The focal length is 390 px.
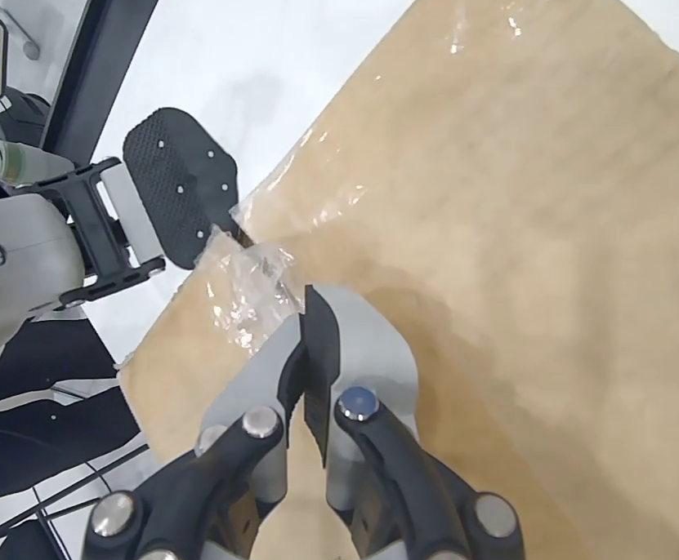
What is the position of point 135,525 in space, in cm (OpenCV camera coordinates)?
(-3.4, 4.1, 6.2)

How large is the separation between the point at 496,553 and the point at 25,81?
1817mm

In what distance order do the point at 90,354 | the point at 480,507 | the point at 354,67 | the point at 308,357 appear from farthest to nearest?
the point at 90,354 → the point at 354,67 → the point at 308,357 → the point at 480,507

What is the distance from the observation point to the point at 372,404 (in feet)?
0.264

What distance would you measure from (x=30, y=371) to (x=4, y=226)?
0.709m

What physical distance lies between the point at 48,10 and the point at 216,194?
1.694 m

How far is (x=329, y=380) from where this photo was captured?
92 millimetres

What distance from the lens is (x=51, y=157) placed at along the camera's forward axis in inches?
27.98

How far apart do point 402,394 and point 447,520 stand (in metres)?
0.028

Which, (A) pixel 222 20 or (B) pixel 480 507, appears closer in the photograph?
(B) pixel 480 507

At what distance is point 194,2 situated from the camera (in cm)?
37.5

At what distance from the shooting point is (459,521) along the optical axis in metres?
0.066

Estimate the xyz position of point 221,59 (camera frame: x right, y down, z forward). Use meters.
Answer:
(-0.111, -0.204, 0.362)

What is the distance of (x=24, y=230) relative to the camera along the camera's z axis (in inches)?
5.15

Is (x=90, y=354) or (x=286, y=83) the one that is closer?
(x=286, y=83)

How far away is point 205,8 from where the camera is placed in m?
0.369

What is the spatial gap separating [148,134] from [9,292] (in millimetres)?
74

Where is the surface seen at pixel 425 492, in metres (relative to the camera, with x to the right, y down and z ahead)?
(0.015, 0.037, 0.068)

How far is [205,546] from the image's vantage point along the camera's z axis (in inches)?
2.42

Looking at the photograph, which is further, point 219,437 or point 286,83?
point 286,83

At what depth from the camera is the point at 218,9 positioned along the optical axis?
362mm

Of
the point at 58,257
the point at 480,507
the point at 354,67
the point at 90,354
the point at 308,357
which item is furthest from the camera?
the point at 90,354

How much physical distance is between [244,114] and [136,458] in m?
1.274
